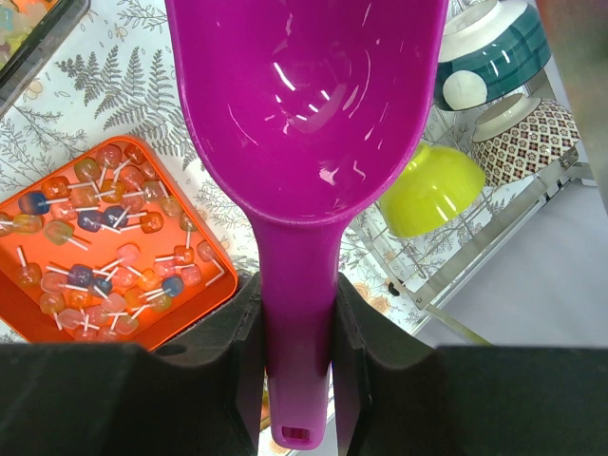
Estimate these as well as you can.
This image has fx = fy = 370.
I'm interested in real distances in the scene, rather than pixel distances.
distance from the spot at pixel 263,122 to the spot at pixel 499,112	37.3 cm
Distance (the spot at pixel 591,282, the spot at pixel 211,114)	55.5 cm
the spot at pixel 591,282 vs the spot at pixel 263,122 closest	The spot at pixel 263,122
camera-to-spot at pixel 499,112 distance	38.8 cm
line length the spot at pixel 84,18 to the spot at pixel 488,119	40.2 cm
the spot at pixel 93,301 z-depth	38.7 cm
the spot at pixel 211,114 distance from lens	9.4 cm
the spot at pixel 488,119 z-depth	39.4 cm
